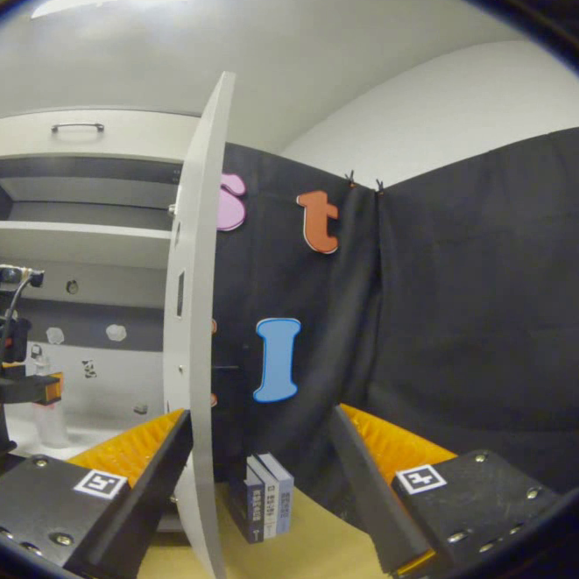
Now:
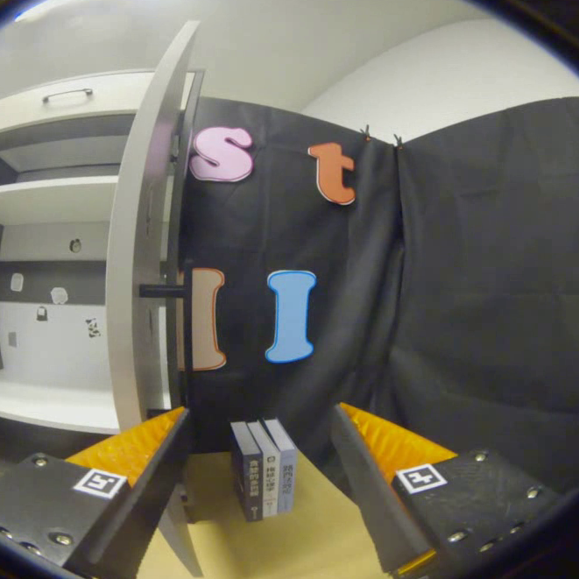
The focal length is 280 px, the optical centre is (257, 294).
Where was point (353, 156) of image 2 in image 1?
[337, 204]
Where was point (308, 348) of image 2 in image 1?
[293, 388]
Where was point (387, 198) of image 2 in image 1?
[367, 246]
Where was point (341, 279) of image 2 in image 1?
[323, 325]
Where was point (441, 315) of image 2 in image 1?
[417, 354]
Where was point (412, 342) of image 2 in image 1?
[389, 379]
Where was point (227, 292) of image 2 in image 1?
[219, 338]
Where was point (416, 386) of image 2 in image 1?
[395, 419]
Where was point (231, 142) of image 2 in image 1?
[226, 189]
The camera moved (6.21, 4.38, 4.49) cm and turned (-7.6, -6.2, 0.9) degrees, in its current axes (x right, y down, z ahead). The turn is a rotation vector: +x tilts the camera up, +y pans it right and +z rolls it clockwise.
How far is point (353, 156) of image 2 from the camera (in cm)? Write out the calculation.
Match in image 1: (337, 204)
Lens distortion: too large to triangulate
Depth by eye ≈ 90.3 cm
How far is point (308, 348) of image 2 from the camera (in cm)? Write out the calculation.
Match in image 1: (293, 388)
Lens distortion: too large to triangulate
Depth by eye ≈ 87.5 cm
